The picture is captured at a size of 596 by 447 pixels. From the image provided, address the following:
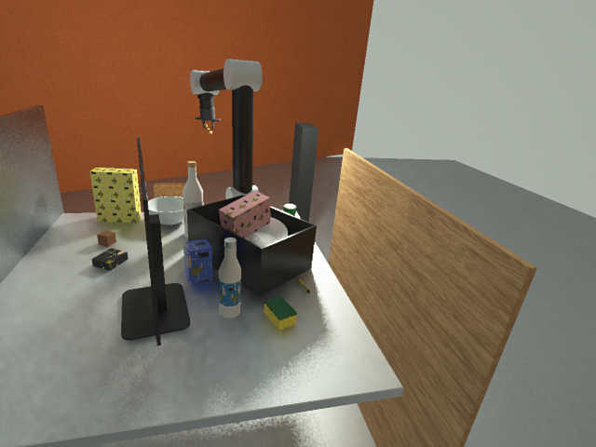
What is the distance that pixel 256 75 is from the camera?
4.396ft

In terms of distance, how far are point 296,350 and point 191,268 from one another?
1.406 feet

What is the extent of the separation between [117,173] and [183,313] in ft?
2.412

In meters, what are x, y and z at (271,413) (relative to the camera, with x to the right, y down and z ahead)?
(-0.057, 0.407, 0.762)

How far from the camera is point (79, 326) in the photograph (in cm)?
92.5

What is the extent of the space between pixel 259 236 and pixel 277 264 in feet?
0.533

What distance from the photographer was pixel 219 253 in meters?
1.191

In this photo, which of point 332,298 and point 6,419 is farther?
point 332,298

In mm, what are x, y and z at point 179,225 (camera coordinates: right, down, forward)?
(-506, 10, 1519)

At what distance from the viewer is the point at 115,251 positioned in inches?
48.17

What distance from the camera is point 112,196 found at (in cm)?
145.1

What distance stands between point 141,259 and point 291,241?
54.5 centimetres

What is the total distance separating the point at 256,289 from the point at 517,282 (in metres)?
0.693

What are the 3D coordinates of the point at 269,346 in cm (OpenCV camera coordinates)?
(-7.3, 31.7, 91.5)

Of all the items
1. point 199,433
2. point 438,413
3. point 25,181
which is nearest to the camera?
point 438,413

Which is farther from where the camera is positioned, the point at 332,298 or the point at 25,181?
the point at 25,181

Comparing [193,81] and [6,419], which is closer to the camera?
[6,419]

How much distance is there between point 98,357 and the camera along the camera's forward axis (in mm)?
839

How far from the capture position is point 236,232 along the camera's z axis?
1141mm

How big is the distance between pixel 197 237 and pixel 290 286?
1.218 feet

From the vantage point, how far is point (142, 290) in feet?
3.518

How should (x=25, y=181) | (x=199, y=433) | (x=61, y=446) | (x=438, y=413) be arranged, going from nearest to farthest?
(x=61, y=446) < (x=438, y=413) < (x=25, y=181) < (x=199, y=433)

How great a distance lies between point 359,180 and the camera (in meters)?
1.564
